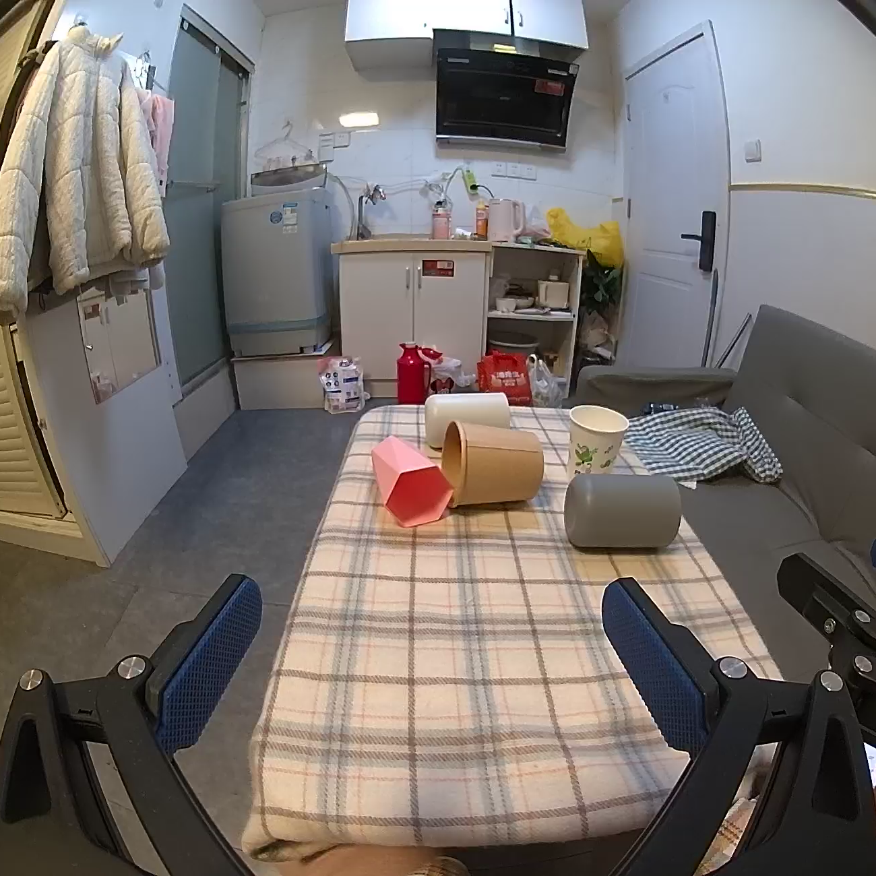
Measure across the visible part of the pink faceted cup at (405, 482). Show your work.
True size ≈ 6.1 cm
Edges: (381, 502), (433, 461)
Size in the image = √((433 − 381)² + (502 − 461)²) = 66 px
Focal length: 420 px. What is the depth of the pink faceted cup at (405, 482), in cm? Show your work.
Depth = focal length × true size ÷ size in the image = 420 × 6.1 ÷ 66 = 38.8 cm
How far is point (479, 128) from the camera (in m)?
1.681
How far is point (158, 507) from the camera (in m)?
1.243
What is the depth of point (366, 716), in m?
0.229
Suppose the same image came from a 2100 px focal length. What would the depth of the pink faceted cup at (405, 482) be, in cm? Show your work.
Depth = focal length × true size ÷ size in the image = 2100 × 6.1 ÷ 66 = 194.1 cm
